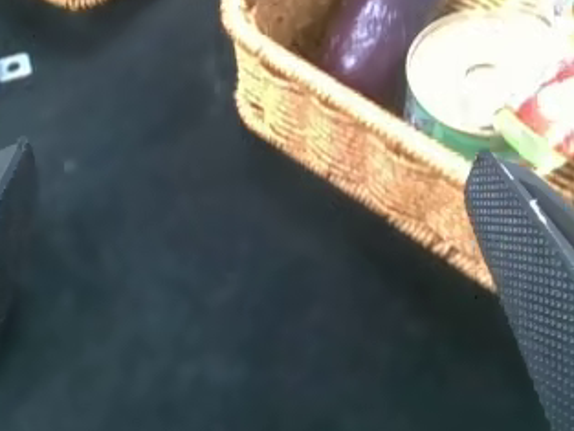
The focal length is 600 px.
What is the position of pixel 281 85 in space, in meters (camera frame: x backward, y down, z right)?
(-0.251, -0.055, -0.003)

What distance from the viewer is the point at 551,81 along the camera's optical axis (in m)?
0.23

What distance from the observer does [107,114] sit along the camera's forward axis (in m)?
0.30

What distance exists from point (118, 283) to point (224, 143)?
8.7 centimetres

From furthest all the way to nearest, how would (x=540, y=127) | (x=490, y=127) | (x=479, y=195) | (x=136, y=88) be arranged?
(x=136, y=88)
(x=490, y=127)
(x=540, y=127)
(x=479, y=195)

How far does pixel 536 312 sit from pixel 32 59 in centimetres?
30.5

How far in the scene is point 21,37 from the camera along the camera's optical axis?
1.084 ft

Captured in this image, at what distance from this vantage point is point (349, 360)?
0.25 metres

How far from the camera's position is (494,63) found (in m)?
0.26

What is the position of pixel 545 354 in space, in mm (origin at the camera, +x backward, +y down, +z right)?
(-103, 23, 41)

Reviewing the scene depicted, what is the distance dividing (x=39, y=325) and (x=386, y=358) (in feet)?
0.49

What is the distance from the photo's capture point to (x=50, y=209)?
28.2 cm

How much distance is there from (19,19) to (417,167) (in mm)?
256

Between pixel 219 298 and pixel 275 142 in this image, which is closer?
pixel 219 298

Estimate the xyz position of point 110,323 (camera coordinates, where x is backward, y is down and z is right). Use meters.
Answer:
(-0.258, 0.048, -0.078)

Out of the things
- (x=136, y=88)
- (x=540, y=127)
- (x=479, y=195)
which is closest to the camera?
(x=479, y=195)

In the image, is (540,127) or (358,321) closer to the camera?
(540,127)

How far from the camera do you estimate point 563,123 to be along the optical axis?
0.23 metres

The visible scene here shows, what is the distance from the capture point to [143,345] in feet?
0.83

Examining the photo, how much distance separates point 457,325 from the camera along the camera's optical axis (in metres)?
0.26

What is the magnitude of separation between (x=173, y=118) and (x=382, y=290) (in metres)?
0.14

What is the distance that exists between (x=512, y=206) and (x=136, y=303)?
0.614 ft

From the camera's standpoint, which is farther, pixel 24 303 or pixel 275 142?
pixel 275 142
